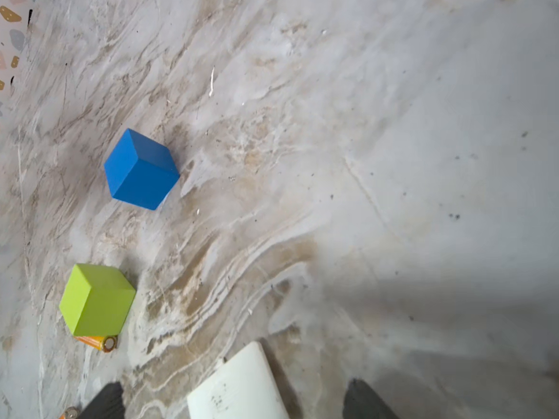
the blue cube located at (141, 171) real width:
42 mm
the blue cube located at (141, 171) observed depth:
183 mm
